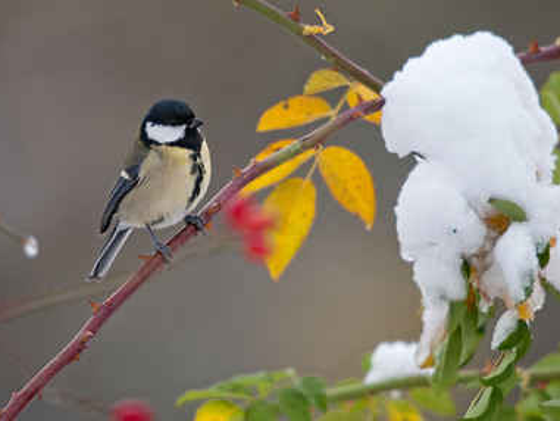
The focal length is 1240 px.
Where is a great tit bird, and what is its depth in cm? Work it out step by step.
Location: (156, 180)
Opposite edges: (99, 278), (191, 111)
Apparent size = sqrt((191 - 99)**2 + (278 - 111)**2) = 191 px
Actual size ~ 14.2 cm
Depth = focal length * actual size / apparent size = 1240 * 14.2 / 191 = 92.2 cm
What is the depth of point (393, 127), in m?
0.551
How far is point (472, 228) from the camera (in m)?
0.501
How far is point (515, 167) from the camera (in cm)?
50.5
